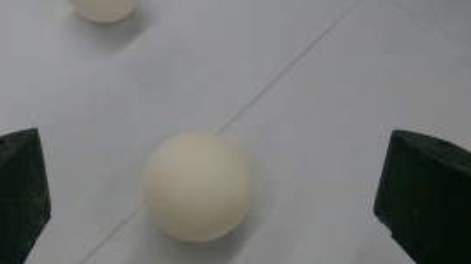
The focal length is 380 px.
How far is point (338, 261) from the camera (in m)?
0.151
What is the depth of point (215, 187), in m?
0.125
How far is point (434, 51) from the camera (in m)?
0.207
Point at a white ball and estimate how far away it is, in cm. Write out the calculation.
Pixel: (197, 173)
Edge pixels: (198, 132), (198, 240)
Size in the image = 240 - 132 = 108 px
Physical size: about 3.7 cm
Distance = focal length * physical size / size in the image = 380 * 3.7 / 108 = 13.0 cm
